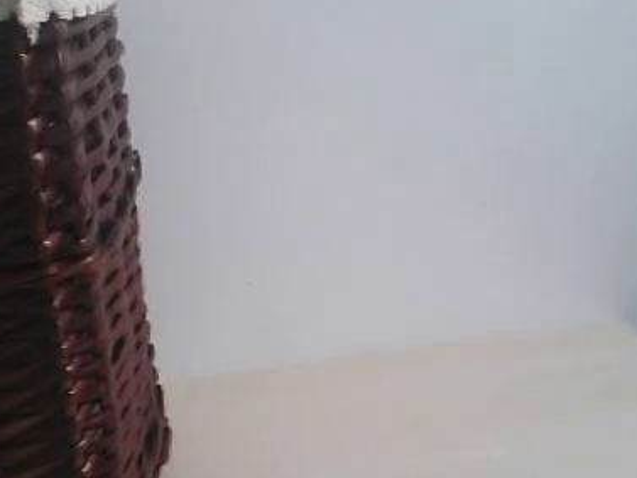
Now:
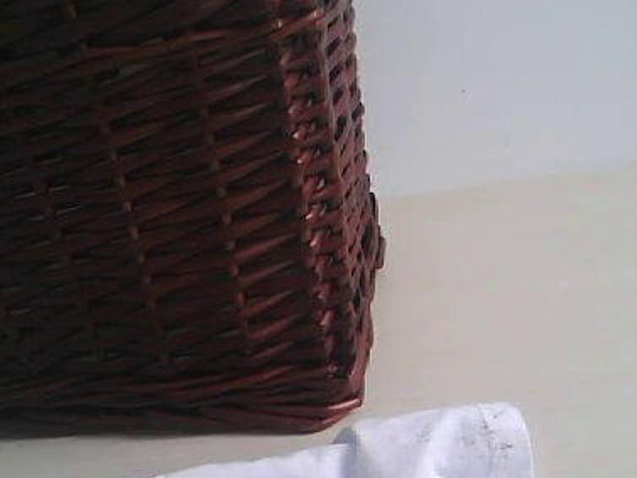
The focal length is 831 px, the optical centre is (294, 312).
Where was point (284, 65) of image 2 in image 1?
[57, 305]
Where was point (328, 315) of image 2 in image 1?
out of view
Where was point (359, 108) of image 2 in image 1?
[142, 319]
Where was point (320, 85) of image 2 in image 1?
[95, 320]
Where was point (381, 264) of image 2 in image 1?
[165, 458]
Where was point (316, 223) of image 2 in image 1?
[90, 448]
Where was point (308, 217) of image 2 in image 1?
[81, 443]
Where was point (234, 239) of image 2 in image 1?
[0, 468]
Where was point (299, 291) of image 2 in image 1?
out of view
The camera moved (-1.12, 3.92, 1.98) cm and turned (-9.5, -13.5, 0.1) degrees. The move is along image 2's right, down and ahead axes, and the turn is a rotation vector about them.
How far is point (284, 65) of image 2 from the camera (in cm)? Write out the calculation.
Same point in image 1: (57, 305)
Lens distortion: small
Corrected for the turn = (57, 305) rotated by (9.5, 13.5, -0.1) degrees = (257, 168)
Parallax in y = 168 − 65 = 103 px
Pixels from centre = 168 − 312 = -144 px
Depth = (focal length × move down − pixels from centre × move ahead) / parallax = (831 × 3.92 − (-144) × 1.98) / 103 = (3257.52 − (-285.12)) / 103 = 3542.64 / 103 = 34.4 cm
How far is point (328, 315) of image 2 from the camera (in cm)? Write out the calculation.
Same point in image 1: out of view, so can't triangulate
Depth ≈ 40.8 cm
